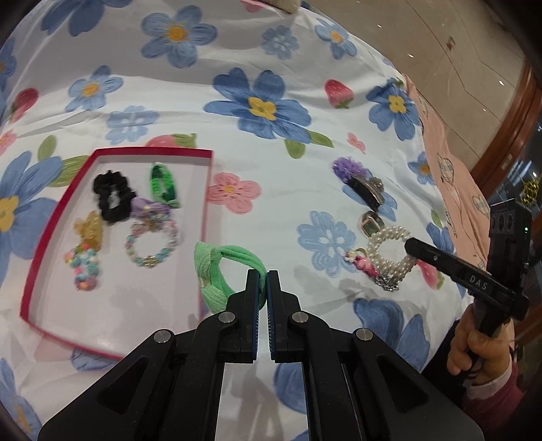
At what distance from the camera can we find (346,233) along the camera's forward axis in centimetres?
31.6

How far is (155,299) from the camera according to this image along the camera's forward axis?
0.587 feet

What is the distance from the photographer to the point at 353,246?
0.304 meters

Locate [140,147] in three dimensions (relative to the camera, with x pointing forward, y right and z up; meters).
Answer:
(0.277, -0.192, 0.121)

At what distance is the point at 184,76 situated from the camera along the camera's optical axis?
0.378 metres

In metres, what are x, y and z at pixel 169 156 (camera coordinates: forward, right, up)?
(0.299, -0.146, 0.107)

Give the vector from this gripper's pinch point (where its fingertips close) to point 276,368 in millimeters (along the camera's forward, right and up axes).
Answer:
(10, 12, -84)

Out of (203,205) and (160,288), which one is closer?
(160,288)

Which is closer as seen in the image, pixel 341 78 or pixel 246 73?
pixel 246 73

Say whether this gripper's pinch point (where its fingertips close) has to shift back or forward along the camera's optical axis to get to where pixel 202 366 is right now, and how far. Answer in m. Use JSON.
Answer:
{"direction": "back", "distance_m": 0.079}

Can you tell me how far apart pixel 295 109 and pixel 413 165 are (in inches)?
17.76

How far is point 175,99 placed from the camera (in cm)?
37.3

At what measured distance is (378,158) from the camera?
589mm

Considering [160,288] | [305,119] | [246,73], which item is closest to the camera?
[160,288]

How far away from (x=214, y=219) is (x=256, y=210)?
0.197 ft

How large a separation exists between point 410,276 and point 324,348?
34.0cm

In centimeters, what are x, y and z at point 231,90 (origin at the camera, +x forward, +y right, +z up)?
(44.6, -7.6, 33.3)

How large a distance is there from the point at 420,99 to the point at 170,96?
936 millimetres

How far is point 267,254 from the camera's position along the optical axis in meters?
0.249

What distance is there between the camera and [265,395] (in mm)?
128

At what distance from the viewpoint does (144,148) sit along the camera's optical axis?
280 mm

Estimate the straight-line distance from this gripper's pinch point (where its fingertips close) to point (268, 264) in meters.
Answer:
0.111

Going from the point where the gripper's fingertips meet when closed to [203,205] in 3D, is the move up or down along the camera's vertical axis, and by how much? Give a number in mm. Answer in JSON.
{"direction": "up", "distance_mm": 59}

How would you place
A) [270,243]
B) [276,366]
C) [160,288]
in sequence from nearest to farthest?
[276,366], [160,288], [270,243]

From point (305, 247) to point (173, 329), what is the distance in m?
0.189

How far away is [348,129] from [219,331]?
68.8 cm
